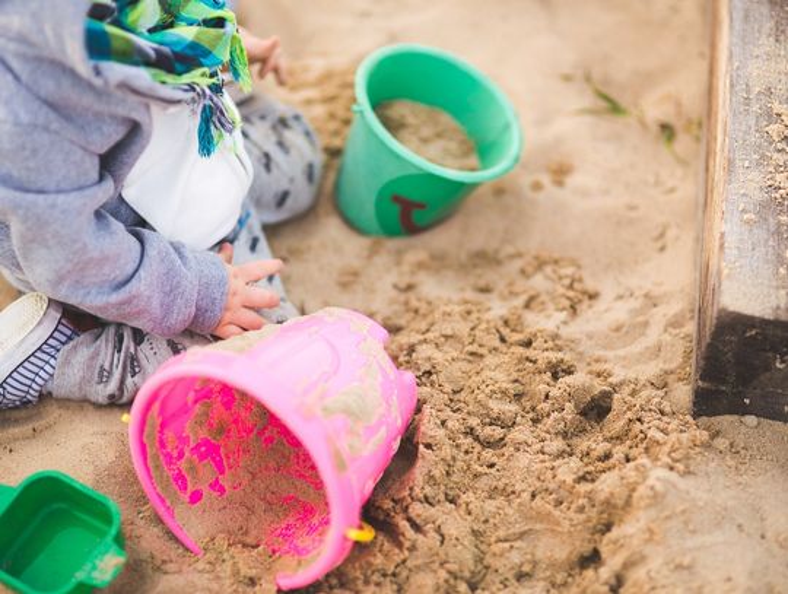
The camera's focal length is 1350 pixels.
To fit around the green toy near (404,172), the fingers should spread 0.190 m.
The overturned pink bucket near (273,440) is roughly 0.188 m across.
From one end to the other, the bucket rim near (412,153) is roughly 0.168 m.
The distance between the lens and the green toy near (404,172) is 1.235 m.
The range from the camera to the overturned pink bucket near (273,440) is 1.088 m.
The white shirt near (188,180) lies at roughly 1.100 m from the camera.
